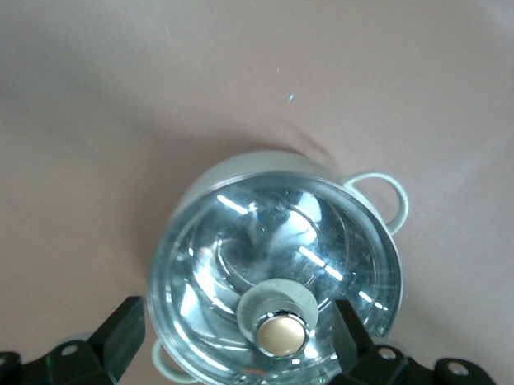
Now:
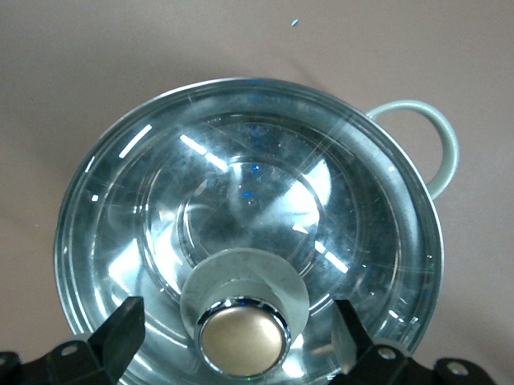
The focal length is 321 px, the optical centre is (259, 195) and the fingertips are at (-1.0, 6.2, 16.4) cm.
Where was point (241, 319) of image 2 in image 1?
[279, 323]
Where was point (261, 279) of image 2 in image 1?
[288, 297]
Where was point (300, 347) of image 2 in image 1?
[313, 336]
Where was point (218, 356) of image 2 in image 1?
[267, 346]
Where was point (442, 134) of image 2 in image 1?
[398, 193]
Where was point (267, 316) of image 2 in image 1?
[294, 319]
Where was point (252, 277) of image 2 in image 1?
[282, 296]
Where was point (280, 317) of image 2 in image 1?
[302, 320]
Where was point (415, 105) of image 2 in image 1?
[379, 177]
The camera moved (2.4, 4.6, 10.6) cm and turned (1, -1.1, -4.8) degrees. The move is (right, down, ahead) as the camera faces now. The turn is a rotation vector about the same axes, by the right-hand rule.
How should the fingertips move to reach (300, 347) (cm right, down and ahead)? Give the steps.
Same point in image 1: (313, 336)
Lens distortion: small
Without the rotation = (313, 336) rotated by (-1, 1.1, 4.8) degrees = (307, 348)
Disparity in x = 307 − 300 = 7 px, too small to triangulate
Depth by eye ≈ 24.2 cm
Right of the camera ≈ 3.2 cm
Down from the camera ≈ 11.6 cm
From the fingertips = (right, down, depth) − fingertips = (3.2, 11.6, 24.2) − (-1.0, 6.2, 16.4) = (4.2, 5.4, 7.8) cm
If I closed now, would that point be between the fingertips? no
